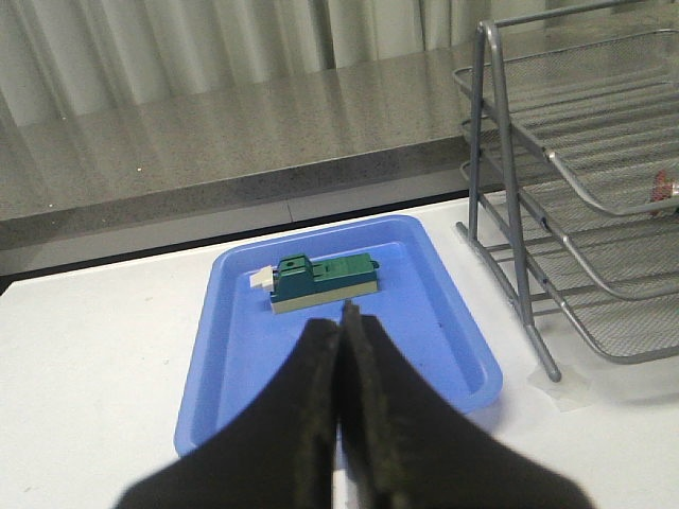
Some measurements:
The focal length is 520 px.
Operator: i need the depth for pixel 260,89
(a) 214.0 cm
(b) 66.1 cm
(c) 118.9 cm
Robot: (c) 118.9 cm
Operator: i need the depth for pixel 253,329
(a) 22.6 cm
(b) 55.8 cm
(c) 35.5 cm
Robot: (b) 55.8 cm
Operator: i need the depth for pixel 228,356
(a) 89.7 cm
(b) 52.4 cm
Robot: (b) 52.4 cm
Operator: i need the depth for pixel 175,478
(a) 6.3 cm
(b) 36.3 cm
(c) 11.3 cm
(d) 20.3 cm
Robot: (a) 6.3 cm
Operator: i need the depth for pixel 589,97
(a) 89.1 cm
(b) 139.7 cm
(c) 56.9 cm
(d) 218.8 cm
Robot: (c) 56.9 cm
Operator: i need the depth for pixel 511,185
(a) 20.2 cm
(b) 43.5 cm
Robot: (b) 43.5 cm
